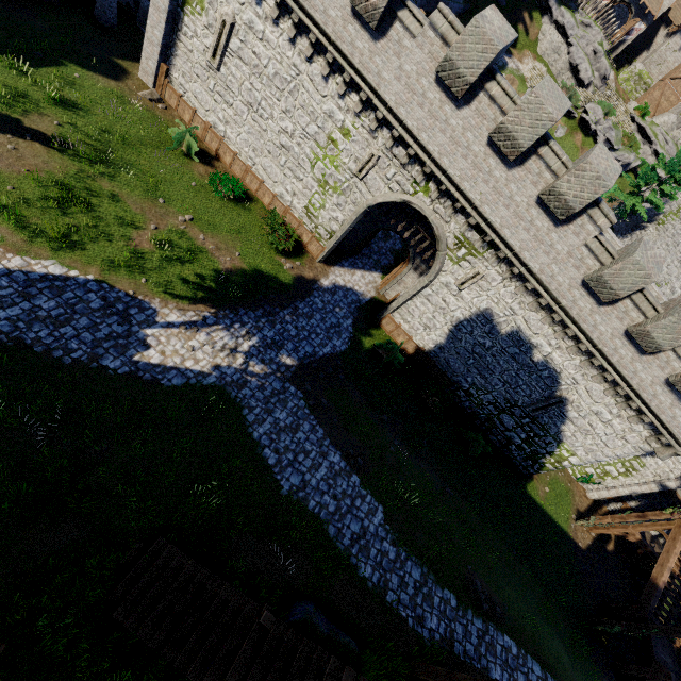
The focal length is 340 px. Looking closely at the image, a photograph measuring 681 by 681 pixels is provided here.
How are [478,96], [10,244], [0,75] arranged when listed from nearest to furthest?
1. [10,244]
2. [478,96]
3. [0,75]

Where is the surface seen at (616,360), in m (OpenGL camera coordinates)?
(12.60, -0.90, -15.54)

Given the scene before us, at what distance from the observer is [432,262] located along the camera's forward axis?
1789 cm

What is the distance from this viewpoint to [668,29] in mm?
39875

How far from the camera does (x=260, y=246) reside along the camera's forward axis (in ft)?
58.9

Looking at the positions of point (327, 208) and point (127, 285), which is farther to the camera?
point (327, 208)

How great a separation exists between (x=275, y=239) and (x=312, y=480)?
38.8 feet

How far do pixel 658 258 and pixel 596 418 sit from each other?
897 cm

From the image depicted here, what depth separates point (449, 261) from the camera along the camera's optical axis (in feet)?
55.3

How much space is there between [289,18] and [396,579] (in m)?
22.4

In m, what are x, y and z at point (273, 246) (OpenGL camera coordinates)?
(-3.48, 4.92, -17.80)

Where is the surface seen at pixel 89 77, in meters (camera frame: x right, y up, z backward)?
(-11.92, 12.53, -16.20)

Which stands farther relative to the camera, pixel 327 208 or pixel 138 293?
pixel 327 208

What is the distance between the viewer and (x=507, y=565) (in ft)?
55.6

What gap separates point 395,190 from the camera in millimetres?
16125

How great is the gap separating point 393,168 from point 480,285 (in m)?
6.97

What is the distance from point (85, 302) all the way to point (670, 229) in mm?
40472

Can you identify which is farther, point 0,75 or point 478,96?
point 0,75

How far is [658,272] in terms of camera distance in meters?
13.0

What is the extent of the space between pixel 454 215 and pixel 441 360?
847 centimetres

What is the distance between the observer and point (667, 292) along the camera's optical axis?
75.8ft

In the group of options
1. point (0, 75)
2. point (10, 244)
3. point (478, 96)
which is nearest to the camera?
point (10, 244)

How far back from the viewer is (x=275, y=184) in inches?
739
